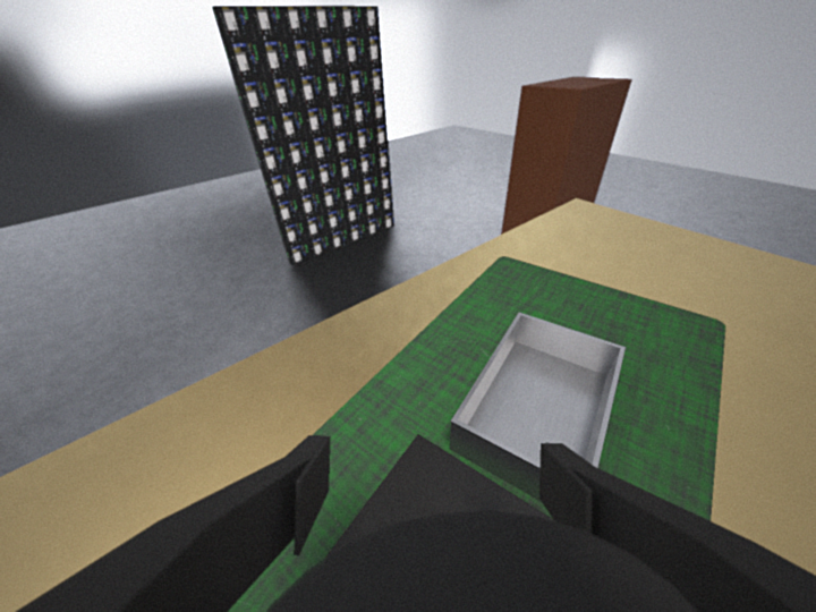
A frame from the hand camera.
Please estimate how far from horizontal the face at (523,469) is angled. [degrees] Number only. 90
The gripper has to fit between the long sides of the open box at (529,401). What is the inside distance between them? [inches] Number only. 3.7
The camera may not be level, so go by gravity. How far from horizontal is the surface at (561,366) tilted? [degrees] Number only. 1
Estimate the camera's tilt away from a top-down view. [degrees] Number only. 52
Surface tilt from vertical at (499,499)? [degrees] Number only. 90
